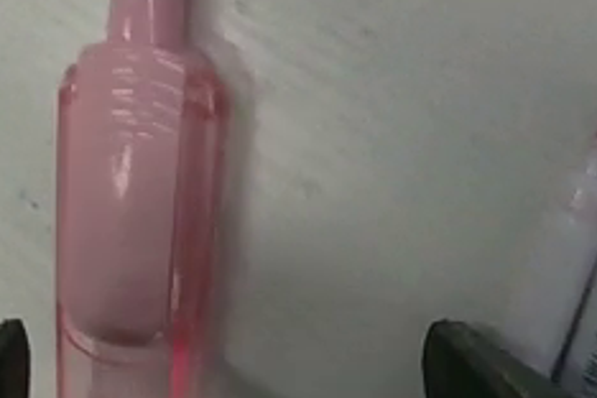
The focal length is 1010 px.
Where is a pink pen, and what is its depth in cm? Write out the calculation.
Pixel: (144, 100)
Edges: (60, 189), (218, 193)
Size in pixels = sqrt((218 - 60)^2 + (193 - 189)^2) = 158 px
Actual size: about 2.5 cm
Depth = focal length * actual size / size in pixels = 1010 * 2.5 / 158 = 16.0 cm
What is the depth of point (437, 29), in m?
0.147
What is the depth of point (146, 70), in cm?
15.6
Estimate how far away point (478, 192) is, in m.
0.149
